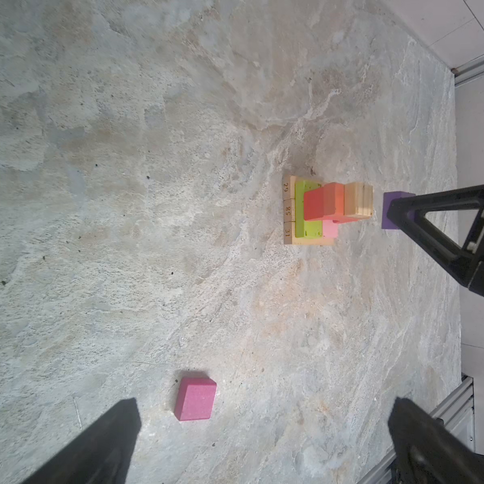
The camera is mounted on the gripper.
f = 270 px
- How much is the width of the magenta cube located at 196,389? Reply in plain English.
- Measured across, the magenta cube located at 196,389 comes to 33 millimeters.
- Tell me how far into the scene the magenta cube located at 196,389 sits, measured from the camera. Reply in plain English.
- The distance between the camera and the magenta cube located at 196,389 comes out to 241 millimeters.
